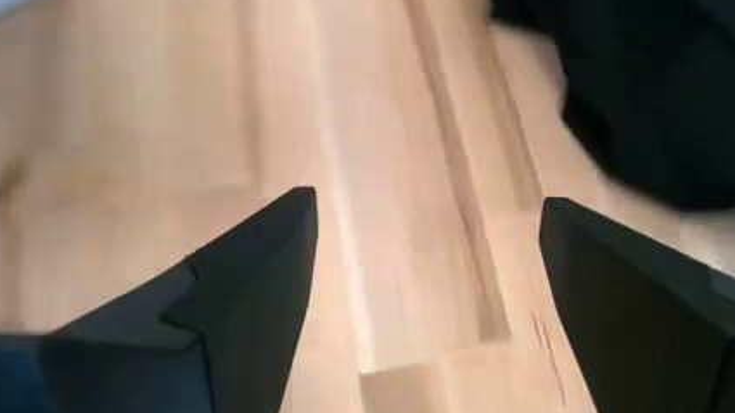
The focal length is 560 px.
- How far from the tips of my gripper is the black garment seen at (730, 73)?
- 319 mm
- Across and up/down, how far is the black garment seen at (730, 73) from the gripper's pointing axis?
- right 207 mm / down 28 mm
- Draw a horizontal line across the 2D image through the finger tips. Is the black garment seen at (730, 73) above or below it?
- above
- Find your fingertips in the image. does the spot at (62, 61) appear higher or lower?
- higher
